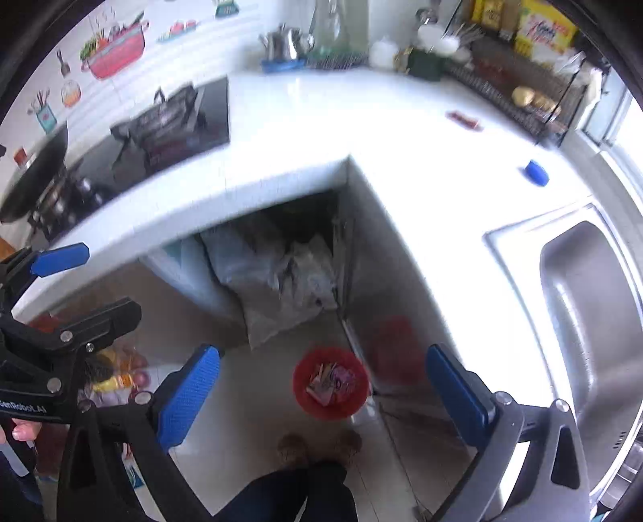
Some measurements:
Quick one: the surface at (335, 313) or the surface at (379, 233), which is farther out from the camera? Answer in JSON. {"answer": "surface at (335, 313)"}
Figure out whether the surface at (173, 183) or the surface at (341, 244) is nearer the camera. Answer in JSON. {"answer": "surface at (173, 183)"}
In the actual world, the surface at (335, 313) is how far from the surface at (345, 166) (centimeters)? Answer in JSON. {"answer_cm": 78.0}
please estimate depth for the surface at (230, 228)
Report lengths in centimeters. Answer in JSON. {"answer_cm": 55.1}
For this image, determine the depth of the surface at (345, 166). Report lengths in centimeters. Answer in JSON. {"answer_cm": 27.4}
